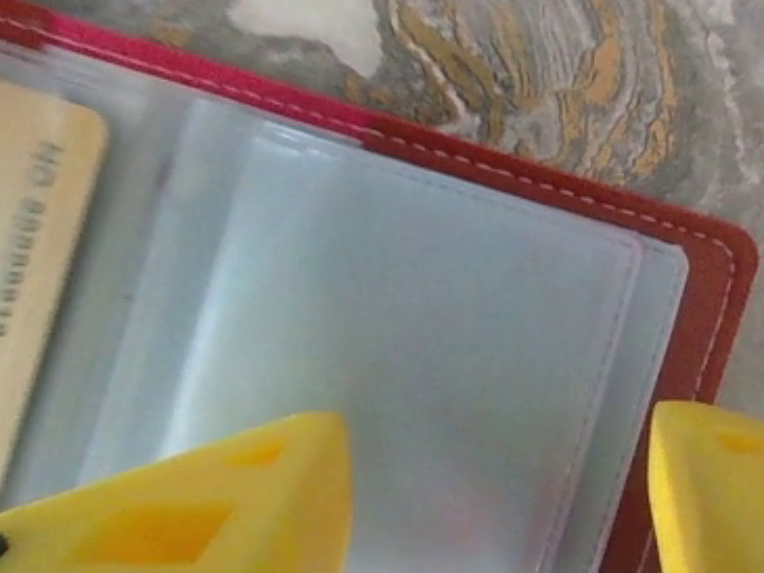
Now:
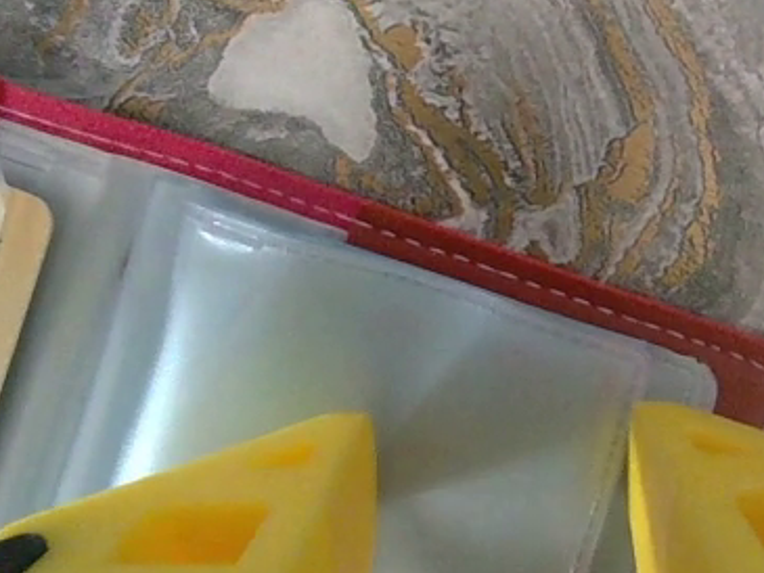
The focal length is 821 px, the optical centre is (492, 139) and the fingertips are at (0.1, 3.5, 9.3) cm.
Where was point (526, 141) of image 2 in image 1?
[511, 54]
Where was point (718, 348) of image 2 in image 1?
[685, 229]
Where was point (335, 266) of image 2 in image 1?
[359, 168]
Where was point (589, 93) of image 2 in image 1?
[563, 11]
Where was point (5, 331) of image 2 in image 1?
[66, 229]
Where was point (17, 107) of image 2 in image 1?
[60, 35]
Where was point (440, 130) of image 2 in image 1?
[437, 48]
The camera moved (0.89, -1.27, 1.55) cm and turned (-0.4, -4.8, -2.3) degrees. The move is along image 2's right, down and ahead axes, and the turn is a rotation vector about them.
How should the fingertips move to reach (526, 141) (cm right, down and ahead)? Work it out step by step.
Same point in image 1: (511, 54)
Lens distortion: small
With the camera's turn undone = (511, 54) rotated by (0.4, 4.8, 2.3) degrees = (584, 50)
Parallax in y = 50 - 141 = -91 px
Pixels from centre = 50 - 139 = -89 px
Depth = (focal length * move down - pixels from centre * move ahead) / parallax = (821 * (-1.27) - (-89) * 1.55) / (-91) = (-1042.67 - (-137.95)) / (-91) = -904.72 / (-91) = 9.9 cm
Right of the camera = (x - centre x) * depth / focal length = (526 - 492) * 9.9 / 821 = 0.4 cm
Down from the camera = (y - centre y) * depth / focal length = (141 - 139) * 9.9 / 821 = 0.0 cm
From the fingertips = (right, down, depth) - fingertips = (0.4, 0.0, 9.9) - (0.1, 3.5, 9.3) = (0.3, -3.5, 0.6) cm
Between the fingers? no
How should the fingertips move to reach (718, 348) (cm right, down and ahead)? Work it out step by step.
Same point in image 1: (685, 229)
Lens distortion: small
With the camera's turn undone = (685, 229) rotated by (0.4, 4.8, 2.3) degrees = (755, 234)
Parallax in y = 234 - 348 = -114 px
Pixels from centre = 234 - 139 = 95 px
Depth = (focal length * move down - pixels from centre * move ahead) / parallax = (821 * (-1.27) - 95 * 1.55) / (-114) = (-1042.67 - 147.25) / (-114) = -1189.92 / (-114) = 10.4 cm
Right of the camera = (x - centre x) * depth / focal length = (718 - 492) * 10.4 / 821 = 2.9 cm
Down from the camera = (y - centre y) * depth / focal length = (348 - 139) * 10.4 / 821 = 2.6 cm
From the fingertips = (right, down, depth) - fingertips = (2.9, 2.6, 10.4) - (0.1, 3.5, 9.3) = (2.8, -0.9, 1.1) cm
Between the fingers? maybe
